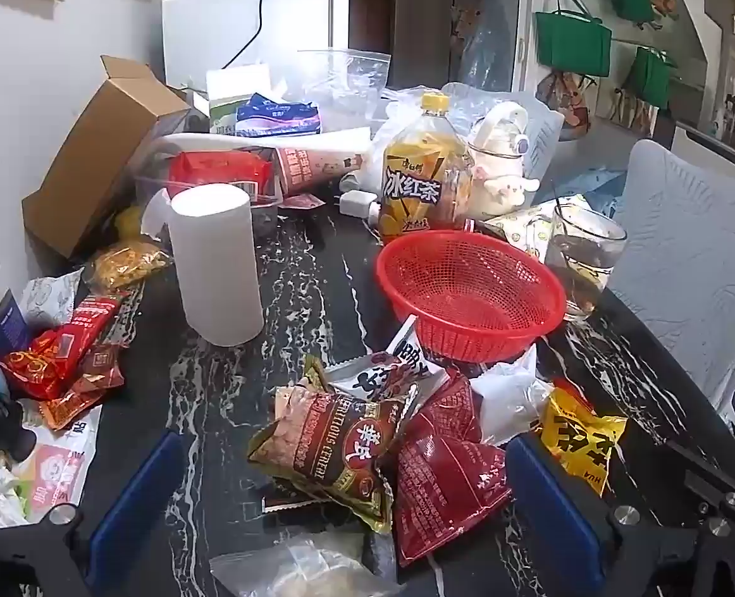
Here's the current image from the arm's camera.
The surface at [606, 346] lies at a distance from the black marble worktop located at [291, 285] of about 351mm.
The surface at [395, 85] sits deeper in the scene than the surface at [647, 346], by 3082mm.
The depth of the black marble worktop located at [291, 285] is 416mm.
Measured from the camera, the surface at [606, 346] is 361mm away.
The depth at the surface at [494, 101] is 744mm.
